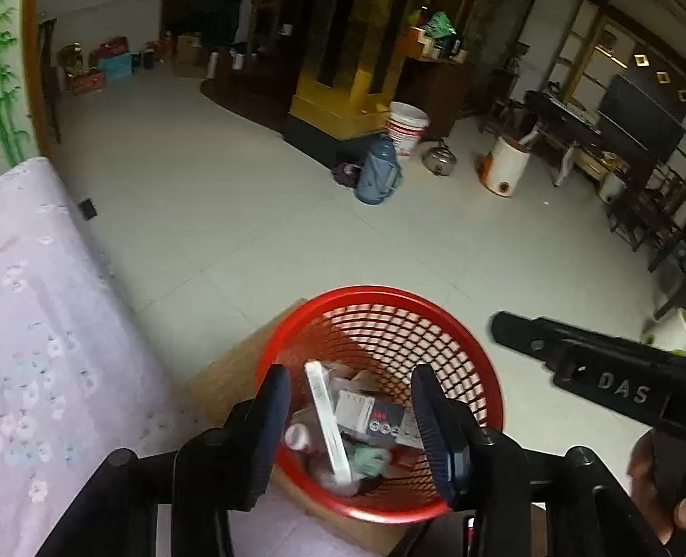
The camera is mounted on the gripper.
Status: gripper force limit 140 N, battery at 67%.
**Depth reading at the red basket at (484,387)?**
It's 0.27 m away.

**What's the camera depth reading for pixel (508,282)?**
Pixel (508,282) sits about 1.61 m away.

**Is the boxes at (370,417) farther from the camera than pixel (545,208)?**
no

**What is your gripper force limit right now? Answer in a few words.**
140 N

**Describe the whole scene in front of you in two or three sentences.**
I'm looking down at a round red plastic basket holding assorted items, including small packages, beside a pale purple flowered cloth. Beyond it is a room with a light floor, a gold-coloured pillar with a dark base, and a white bucket nearby. Dark wooden furniture and various household items are in the background.

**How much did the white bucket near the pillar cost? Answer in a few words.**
I can't tell from the photo.

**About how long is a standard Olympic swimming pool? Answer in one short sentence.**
An Olympic swimming pool is 50 metres long.

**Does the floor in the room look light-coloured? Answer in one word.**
Yes

